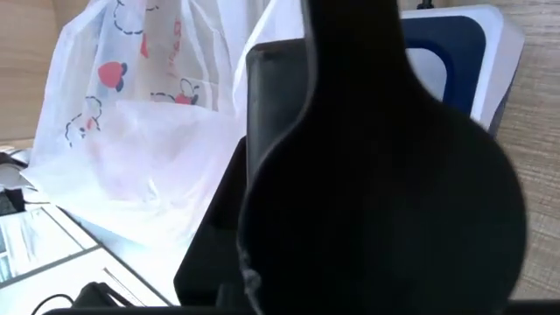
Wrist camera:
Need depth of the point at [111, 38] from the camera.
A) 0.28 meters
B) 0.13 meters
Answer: A
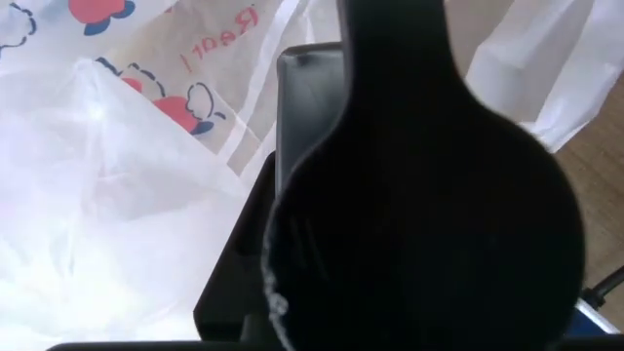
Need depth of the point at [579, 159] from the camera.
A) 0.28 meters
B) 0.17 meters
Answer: B
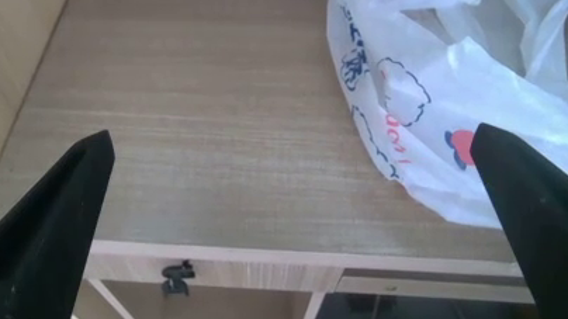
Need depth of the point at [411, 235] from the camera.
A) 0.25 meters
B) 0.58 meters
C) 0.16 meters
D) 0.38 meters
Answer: D
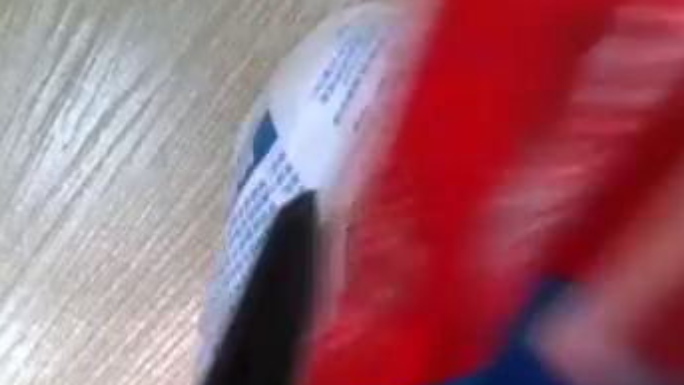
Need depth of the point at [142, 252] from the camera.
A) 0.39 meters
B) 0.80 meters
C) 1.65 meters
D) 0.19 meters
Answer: D
